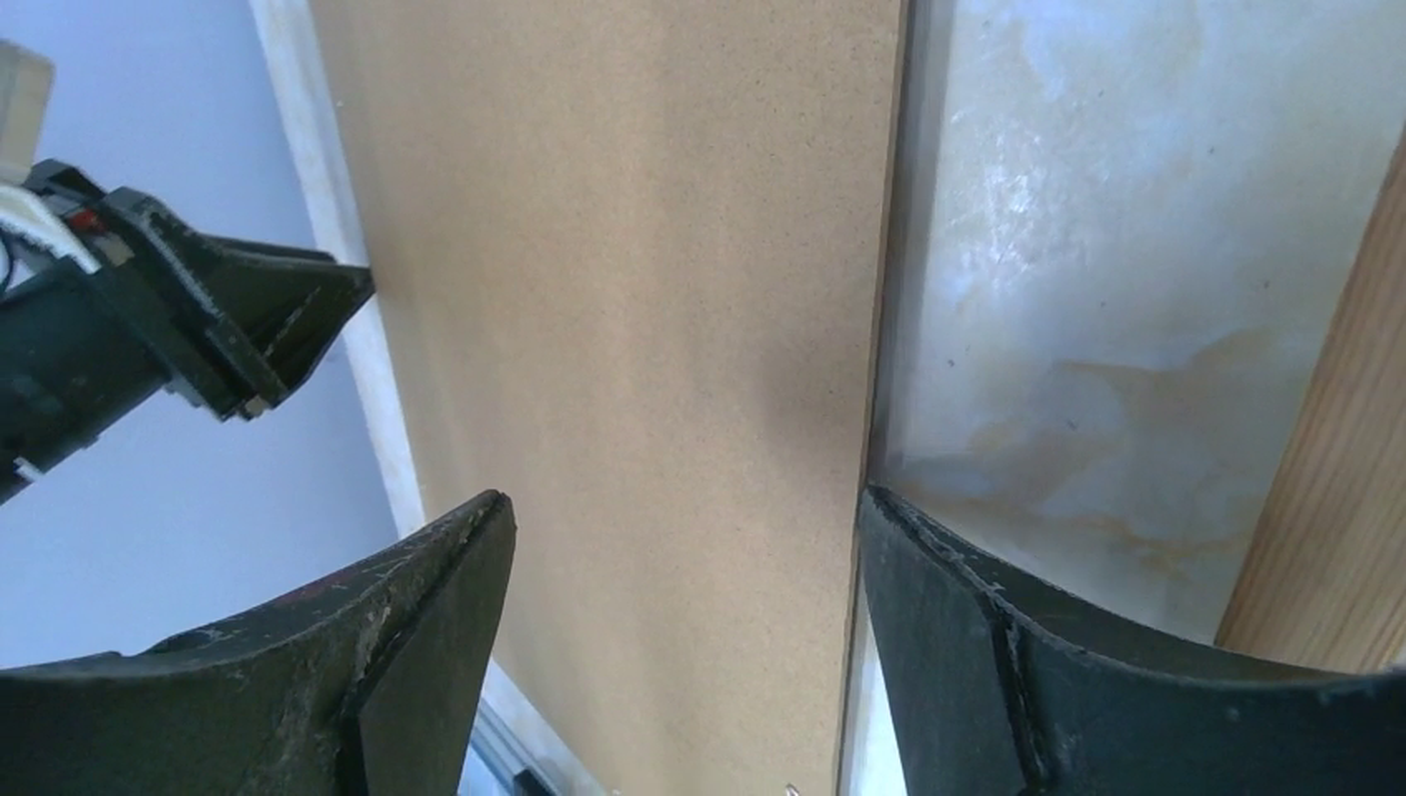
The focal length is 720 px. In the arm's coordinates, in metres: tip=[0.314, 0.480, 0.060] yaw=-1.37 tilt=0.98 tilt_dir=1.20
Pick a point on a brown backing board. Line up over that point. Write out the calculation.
Brown backing board: pixel (617, 153)
Where the gripper would land: (789, 458)
Gap right in the picture ≈ -0.059 m
Gap up in the picture ≈ 0.064 m
Picture right, in the arm's axes = (cos(yaw), sin(yaw)) = (cos(-1.37), sin(-1.37)) = (0.199, -0.980)
Picture up, in the arm's axes = (-sin(yaw), cos(yaw)) = (0.980, 0.199)
Move = gap right × picture right + gap up × picture up = -0.059 × (0.199, -0.980) + 0.064 × (0.980, 0.199) = (0.051, 0.071) m
Target = tip + move = (0.314, 0.480) + (0.051, 0.071) = (0.365, 0.551) m
Distance to move = √(0.051² + 0.071²) = 0.087 m
Already lined up (within 0.02 m)? 0.087 ≥ 0.02, so no
